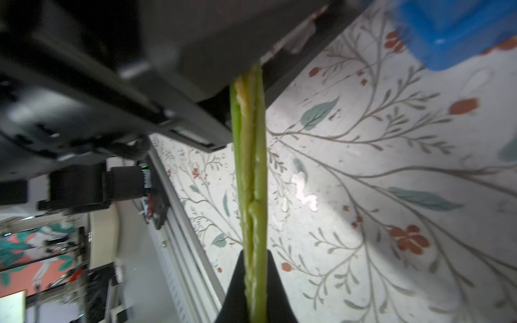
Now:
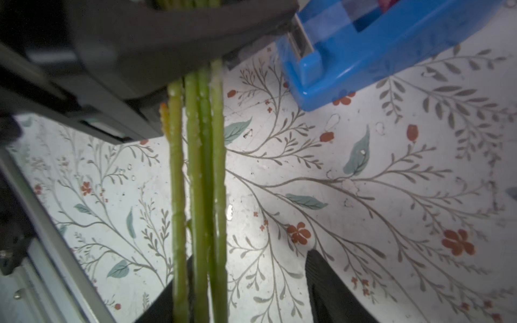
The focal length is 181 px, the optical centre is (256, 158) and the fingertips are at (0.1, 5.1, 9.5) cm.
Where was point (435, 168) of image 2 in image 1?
out of view
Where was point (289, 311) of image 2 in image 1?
out of view
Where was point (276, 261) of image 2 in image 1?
[373, 266]
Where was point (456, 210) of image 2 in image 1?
out of view
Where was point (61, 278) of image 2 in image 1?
[185, 239]
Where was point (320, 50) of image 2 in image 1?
out of view
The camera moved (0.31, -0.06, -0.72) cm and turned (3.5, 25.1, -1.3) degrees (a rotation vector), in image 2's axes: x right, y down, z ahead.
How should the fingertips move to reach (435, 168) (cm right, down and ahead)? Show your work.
Same point in image 1: out of view, so can't triangulate
Depth by eye ≈ 10.8 cm
Right of the camera = (x - centre x) × depth / focal length = (435 - 256) × 10.8 / 181 = 10.7 cm
Down from the camera = (y - centre y) × depth / focal length = (168 - 158) × 10.8 / 181 = 0.6 cm
From the fingertips = (right, down, depth) - fingertips = (10.7, 0.6, 10.8) - (0.1, 5.1, 9.5) = (10.6, -4.5, 1.3) cm
Between the fingers? no
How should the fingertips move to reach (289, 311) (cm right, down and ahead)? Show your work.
Same point in image 1: out of view, so can't triangulate
Depth by eye ≈ 13.0 cm
Right of the camera ≈ 2.4 cm
Down from the camera ≈ 10.3 cm
From the fingertips = (right, down, depth) - fingertips = (2.4, 10.3, 13.0) - (0.1, 5.1, 9.5) = (2.3, 5.2, 3.5) cm
Between the fingers? no
